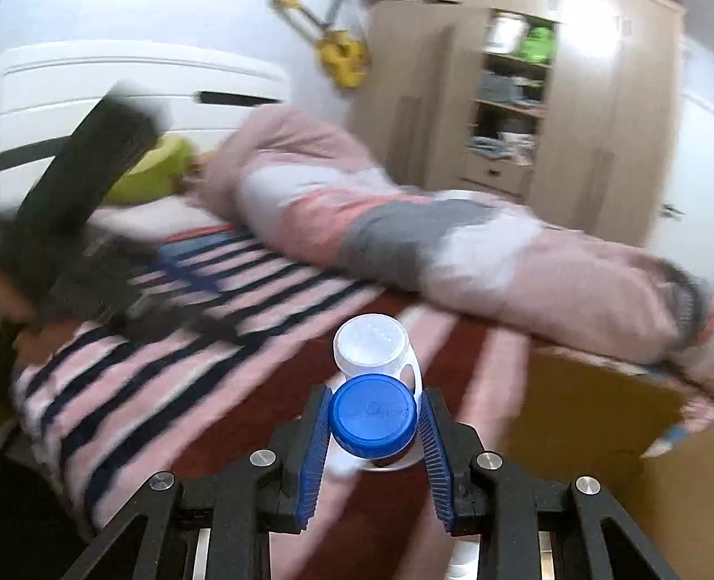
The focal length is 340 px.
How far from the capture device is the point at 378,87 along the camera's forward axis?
2014 mm

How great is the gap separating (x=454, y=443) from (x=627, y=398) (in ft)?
0.581

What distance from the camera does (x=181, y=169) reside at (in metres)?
0.771

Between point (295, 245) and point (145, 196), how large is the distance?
0.424m

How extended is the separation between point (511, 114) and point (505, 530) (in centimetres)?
232.8

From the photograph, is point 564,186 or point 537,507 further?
point 564,186

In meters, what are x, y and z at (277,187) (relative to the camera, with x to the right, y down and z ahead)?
(-0.179, -0.232, 0.726)

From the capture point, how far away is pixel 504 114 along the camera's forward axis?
1824 mm

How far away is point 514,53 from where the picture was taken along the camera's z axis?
154.8 centimetres

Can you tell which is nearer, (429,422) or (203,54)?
(429,422)

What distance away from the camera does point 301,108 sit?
1.768 m

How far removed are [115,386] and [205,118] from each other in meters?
1.198

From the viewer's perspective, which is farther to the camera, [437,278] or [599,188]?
[599,188]

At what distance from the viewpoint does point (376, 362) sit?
123 mm

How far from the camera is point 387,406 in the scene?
10.9cm

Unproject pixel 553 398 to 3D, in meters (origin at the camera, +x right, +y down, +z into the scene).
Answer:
(0.132, 0.072, 0.191)

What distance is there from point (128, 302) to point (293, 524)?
11.9cm

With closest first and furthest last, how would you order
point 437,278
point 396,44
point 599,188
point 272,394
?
point 272,394 < point 437,278 < point 599,188 < point 396,44

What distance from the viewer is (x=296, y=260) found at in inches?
29.11

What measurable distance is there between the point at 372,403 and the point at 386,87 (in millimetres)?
2356

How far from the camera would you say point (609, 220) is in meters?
1.590

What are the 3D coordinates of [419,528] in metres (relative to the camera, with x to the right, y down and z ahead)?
(0.052, 0.201, 0.231)

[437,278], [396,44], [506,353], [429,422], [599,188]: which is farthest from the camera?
[396,44]
